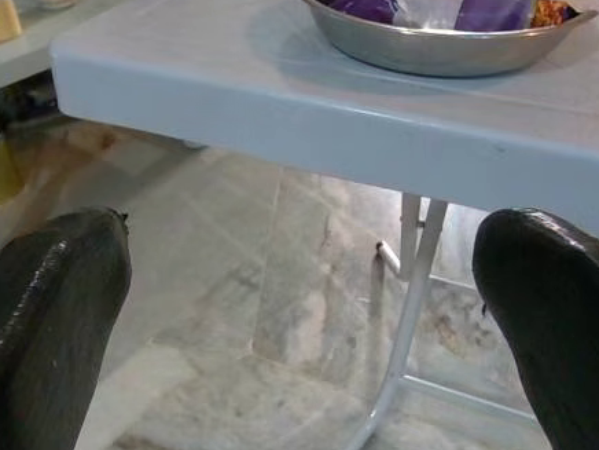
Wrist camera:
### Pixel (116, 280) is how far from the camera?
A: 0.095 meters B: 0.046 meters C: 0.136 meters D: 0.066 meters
A

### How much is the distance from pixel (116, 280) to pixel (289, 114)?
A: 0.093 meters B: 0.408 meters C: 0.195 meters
C

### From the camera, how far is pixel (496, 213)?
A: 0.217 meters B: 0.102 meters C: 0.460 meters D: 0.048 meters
B

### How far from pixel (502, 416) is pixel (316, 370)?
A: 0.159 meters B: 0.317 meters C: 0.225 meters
B

